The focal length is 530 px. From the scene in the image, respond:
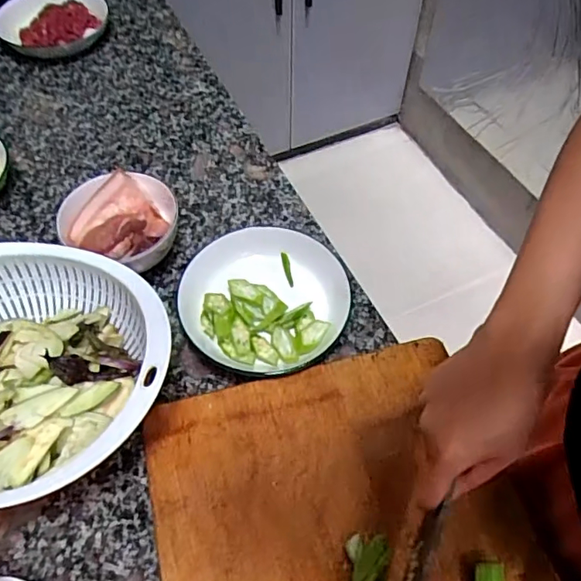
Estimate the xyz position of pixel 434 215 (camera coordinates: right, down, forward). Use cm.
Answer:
(42.2, -22.1, 154.6)

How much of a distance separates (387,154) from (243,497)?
1.459m

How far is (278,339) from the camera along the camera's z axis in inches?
20.47

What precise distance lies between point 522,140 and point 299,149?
2.248ft

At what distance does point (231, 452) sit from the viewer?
17.97 inches

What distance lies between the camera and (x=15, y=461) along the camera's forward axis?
403 mm

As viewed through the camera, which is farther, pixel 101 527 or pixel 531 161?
pixel 531 161

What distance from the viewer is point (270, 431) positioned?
0.469 meters

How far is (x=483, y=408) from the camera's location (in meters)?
0.322

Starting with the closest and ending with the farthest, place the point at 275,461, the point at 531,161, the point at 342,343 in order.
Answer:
the point at 275,461 → the point at 342,343 → the point at 531,161

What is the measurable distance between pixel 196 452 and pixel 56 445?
0.113 meters

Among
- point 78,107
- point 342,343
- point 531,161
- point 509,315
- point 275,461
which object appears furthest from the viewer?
point 531,161

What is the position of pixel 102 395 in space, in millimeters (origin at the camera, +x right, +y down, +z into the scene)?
(-156, 87, 436)

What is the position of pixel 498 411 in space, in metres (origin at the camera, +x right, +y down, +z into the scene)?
(0.126, 0.073, 0.321)

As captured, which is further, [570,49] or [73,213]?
[570,49]

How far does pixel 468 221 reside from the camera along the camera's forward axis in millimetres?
1521

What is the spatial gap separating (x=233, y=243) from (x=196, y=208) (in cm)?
10.3

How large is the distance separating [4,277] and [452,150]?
138.3 centimetres

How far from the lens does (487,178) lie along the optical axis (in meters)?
1.470

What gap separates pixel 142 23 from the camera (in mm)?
858

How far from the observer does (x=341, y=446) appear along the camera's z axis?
0.464m

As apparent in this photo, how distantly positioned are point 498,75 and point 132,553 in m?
1.371

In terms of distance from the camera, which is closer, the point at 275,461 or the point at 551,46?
the point at 275,461
